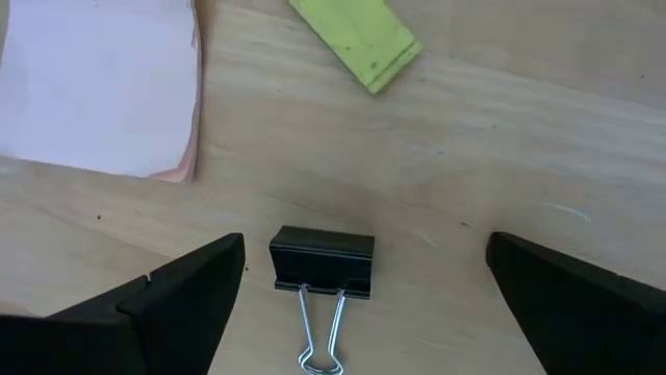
Question: What about the black binder clip, within 4 cm of the jaw tips? Return a boolean.
Answer: true

